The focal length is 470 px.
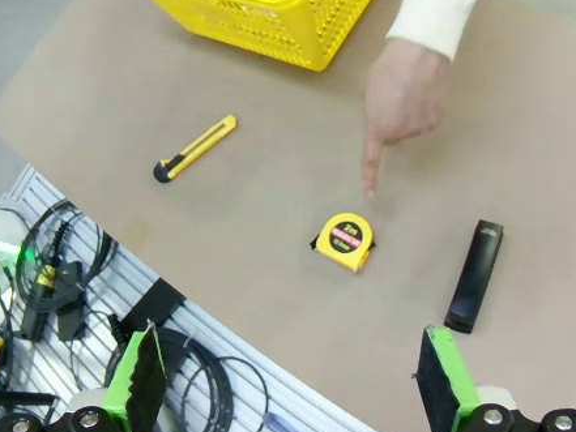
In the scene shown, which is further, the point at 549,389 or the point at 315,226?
the point at 315,226

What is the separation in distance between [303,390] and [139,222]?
0.341 m

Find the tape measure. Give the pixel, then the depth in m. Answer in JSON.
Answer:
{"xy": [346, 242], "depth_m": 0.536}

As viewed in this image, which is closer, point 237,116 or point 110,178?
point 237,116

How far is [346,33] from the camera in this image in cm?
62.9

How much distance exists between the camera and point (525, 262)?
1.588 feet

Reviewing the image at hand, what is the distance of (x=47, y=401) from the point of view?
2.215 ft

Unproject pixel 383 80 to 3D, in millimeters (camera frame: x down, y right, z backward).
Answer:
(-130, 92, -440)

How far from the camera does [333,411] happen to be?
25.10 inches

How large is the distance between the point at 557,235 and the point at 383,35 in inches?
14.33

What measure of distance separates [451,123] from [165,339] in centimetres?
54.1

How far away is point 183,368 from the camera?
72.5cm

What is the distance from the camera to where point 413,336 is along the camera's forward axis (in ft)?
1.642

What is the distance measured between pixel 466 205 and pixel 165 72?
524mm

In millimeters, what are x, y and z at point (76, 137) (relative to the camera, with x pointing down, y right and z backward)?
(-136, -375, -777)

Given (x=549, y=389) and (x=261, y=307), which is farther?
(x=261, y=307)

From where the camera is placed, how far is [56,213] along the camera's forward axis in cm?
92.4

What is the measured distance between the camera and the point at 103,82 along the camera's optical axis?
2.628 feet
